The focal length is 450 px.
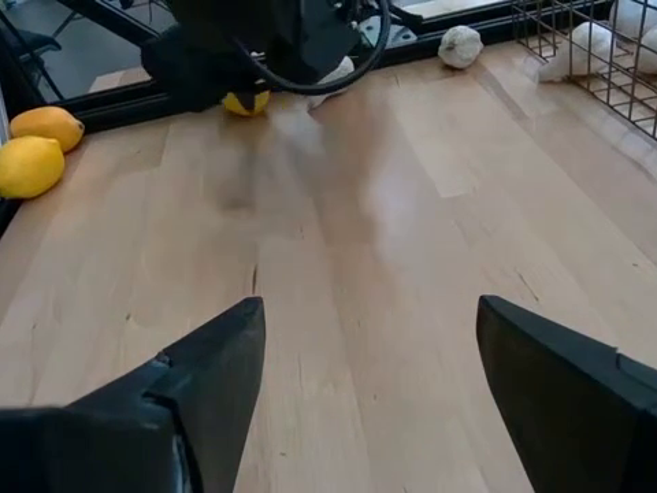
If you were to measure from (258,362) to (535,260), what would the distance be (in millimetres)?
227

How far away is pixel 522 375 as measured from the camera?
8.6cm

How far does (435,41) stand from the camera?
497mm

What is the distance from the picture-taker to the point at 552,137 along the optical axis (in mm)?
363

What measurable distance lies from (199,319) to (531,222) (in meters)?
0.227

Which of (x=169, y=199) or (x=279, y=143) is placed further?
(x=279, y=143)

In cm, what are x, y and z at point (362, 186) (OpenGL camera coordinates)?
(2.7, 4.7, -35.6)

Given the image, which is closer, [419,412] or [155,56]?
[419,412]

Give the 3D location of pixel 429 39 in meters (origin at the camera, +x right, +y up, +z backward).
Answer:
(0.112, 0.231, -0.496)

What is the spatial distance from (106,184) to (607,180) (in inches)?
16.67

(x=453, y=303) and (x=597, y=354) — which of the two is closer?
(x=597, y=354)

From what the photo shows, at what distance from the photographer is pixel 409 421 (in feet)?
0.706

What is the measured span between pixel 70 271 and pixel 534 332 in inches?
13.55

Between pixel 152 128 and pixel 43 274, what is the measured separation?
219mm

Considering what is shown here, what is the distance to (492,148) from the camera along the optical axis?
0.365 m

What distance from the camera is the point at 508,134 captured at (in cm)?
37.7

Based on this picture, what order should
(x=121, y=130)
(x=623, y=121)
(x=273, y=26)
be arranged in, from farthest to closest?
(x=121, y=130)
(x=623, y=121)
(x=273, y=26)

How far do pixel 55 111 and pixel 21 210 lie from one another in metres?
0.118

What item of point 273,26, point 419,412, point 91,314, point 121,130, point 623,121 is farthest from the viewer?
point 121,130

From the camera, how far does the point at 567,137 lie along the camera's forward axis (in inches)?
14.17

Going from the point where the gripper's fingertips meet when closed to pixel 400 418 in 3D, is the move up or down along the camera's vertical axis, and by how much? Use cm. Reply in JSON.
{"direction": "down", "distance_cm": 6.5}

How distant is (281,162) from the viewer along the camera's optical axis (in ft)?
1.313

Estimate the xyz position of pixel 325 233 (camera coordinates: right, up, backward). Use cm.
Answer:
(-0.2, 0.9, -32.2)

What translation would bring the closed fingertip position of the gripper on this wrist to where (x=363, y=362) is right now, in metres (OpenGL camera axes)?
(0.009, -0.044, -0.133)

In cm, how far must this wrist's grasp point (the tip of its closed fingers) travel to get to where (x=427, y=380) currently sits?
13.6

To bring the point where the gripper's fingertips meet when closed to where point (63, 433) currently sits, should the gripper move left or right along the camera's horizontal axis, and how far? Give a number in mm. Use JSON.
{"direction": "left", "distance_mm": 33}

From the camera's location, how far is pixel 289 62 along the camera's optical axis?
31.7 cm
